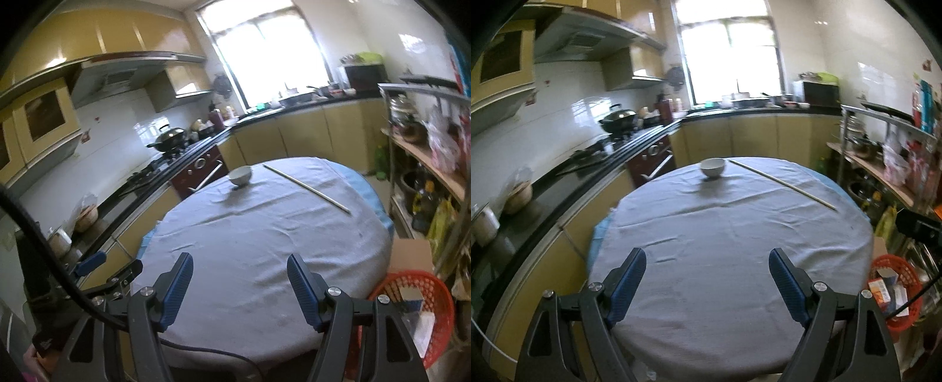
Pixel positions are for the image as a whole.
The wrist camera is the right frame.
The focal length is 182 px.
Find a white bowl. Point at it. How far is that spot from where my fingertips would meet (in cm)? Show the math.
Where the fingertips would meet: pixel (705, 248), depth: about 13.1 cm
White bowl: pixel (712, 167), depth: about 73.5 cm
Forward = object depth - fingertip depth = 73.5 - 13.1 = 60.4 cm
Right of the fingertips: about 2.8 cm
Down from the fingertips: about -17.5 cm
Total distance = sqrt(forward^2 + right^2 + down^2) = sqrt(60.4^2 + 2.8^2 + (-17.5)^2) = 62.9 cm
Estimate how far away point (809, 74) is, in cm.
121.3
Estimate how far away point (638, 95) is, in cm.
172.9
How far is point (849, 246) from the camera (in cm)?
31.6
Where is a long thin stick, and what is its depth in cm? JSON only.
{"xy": [783, 183], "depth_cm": 60.6}
